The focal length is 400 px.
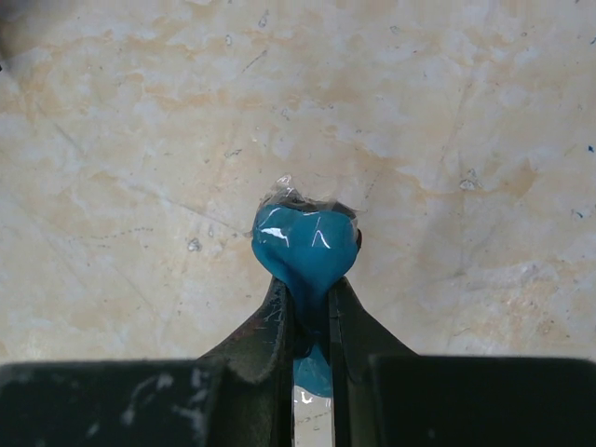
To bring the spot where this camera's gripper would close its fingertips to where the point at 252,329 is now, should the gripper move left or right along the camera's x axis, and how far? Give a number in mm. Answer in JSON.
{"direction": "left", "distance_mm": 19}

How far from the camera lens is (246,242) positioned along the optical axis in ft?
0.83

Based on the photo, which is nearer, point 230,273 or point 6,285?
point 230,273

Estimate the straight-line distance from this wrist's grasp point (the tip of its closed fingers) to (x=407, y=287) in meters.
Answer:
0.10

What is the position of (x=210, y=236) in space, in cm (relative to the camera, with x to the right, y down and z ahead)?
(-5.5, 0.8, 26.1)

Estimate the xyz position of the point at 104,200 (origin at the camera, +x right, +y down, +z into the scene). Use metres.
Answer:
(-0.130, -0.015, 0.283)

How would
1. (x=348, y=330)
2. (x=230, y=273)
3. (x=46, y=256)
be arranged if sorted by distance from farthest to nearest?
1. (x=46, y=256)
2. (x=230, y=273)
3. (x=348, y=330)

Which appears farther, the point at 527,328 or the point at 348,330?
the point at 527,328

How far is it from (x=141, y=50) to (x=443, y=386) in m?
0.29

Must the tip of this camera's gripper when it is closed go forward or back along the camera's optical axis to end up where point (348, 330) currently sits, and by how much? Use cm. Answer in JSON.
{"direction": "back", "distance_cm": 5.7}

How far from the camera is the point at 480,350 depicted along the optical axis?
0.22 metres

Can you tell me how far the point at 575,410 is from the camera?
3.0cm

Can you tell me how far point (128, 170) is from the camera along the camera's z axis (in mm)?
277

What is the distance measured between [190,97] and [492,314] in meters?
0.22

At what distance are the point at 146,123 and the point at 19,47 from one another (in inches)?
4.58

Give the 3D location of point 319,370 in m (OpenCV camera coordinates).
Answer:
(0.007, 0.047, 0.128)

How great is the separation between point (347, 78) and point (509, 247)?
13.1 cm

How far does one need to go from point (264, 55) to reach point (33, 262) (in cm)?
22.3

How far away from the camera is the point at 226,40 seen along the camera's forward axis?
0.25 meters

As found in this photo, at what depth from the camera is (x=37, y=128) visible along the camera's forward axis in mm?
297

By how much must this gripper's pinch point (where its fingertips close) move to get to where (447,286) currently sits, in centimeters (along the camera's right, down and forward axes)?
(7.6, 1.4, 7.2)

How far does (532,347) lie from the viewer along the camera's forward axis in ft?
0.68

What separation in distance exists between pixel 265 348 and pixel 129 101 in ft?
0.79

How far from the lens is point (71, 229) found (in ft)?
0.96

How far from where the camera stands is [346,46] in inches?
9.07

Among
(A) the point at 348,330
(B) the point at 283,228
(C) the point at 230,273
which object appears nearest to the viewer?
(A) the point at 348,330

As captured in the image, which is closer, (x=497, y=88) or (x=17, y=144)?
(x=497, y=88)
